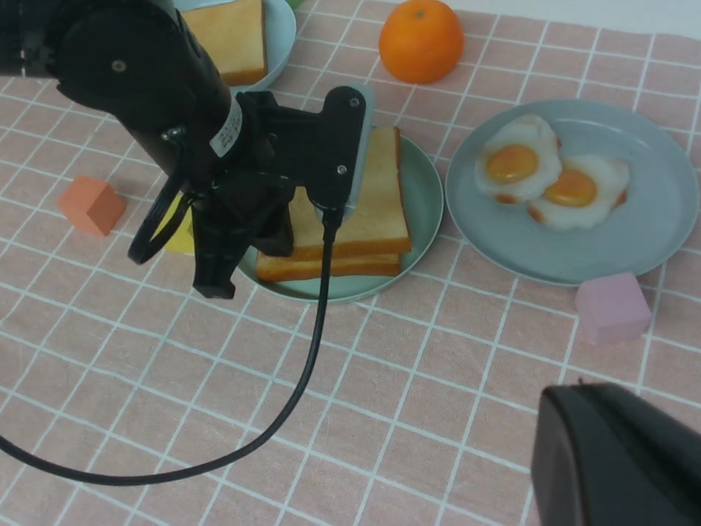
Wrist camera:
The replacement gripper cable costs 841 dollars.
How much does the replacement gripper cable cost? 841 dollars
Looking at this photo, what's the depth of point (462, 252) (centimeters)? 53.1 centimetres
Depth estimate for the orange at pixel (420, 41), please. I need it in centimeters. 59.9 centimetres
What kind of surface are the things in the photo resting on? They are on a flat surface covered in pinkish-beige square tiles with pale lines between them.
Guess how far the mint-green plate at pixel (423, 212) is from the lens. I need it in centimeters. 54.9 centimetres
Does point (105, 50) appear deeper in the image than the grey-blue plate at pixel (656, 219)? Nope
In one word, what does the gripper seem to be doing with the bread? Grasping
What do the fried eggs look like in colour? White with orange-yellow yolks
